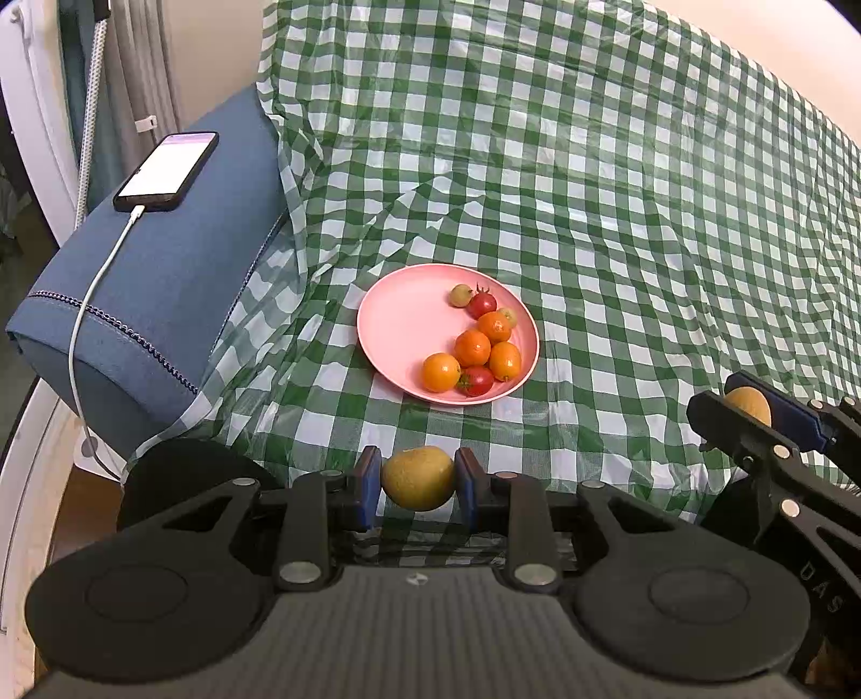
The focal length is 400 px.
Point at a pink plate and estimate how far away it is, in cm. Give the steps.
Pixel: (408, 321)
Opposite edges: (361, 302), (534, 366)
Apparent size = √((534 − 361)² + (366 − 302)²) = 184 px
Actual size ≈ 19.7 cm
Depth = focal length × actual size ÷ apparent size = 400 × 19.7 ÷ 184 = 42.8 cm
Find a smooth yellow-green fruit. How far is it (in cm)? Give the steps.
Pixel: (417, 476)
Opposite edges: (413, 449), (424, 511)
Apparent size = √((424 − 413)² + (511 − 449)²) = 63 px
Actual size ≈ 2.1 cm
Depth = focal length × actual size ÷ apparent size = 400 × 2.1 ÷ 63 = 13.3 cm
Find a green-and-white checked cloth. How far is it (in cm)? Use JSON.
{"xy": [668, 207], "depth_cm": 62.1}
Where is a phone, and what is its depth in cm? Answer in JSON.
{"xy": [166, 176], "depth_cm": 31.6}
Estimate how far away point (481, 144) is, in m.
0.64
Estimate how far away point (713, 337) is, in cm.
49.2
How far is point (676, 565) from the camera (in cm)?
5.3
